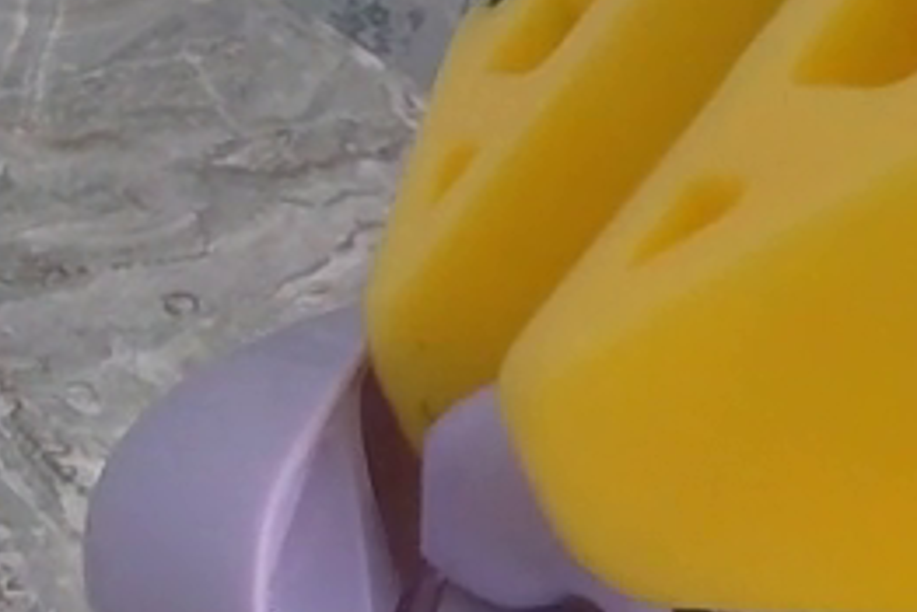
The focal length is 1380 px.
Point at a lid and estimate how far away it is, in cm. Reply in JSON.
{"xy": [246, 557], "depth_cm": 6.5}
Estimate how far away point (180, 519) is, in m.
0.068
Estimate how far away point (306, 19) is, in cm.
66.6
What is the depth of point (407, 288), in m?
0.083
